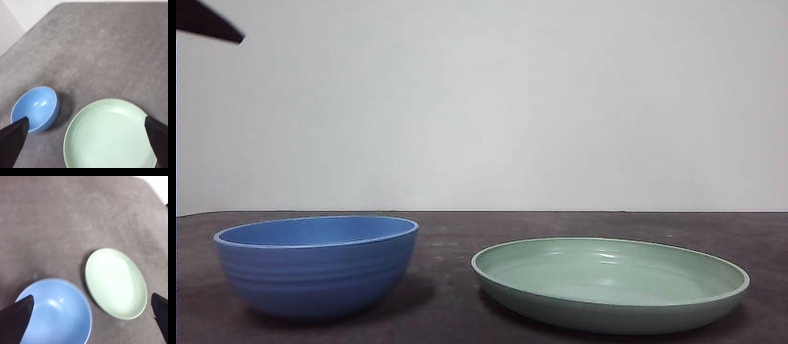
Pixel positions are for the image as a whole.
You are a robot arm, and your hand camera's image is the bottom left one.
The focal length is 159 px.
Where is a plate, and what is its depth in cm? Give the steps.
Pixel: (115, 283)
Opposite edges: (92, 253), (139, 315)
Apparent span = √((139 − 92)² + (315 − 253)²) = 78 px
Real span ≈ 19.9 cm
Distance = focal length × real span ÷ apparent span = 159 × 19.9 ÷ 78 = 40.6 cm
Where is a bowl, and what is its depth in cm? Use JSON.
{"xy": [57, 312], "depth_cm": 32.3}
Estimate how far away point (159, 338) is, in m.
0.430
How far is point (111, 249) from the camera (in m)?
0.476
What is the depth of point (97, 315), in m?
0.371
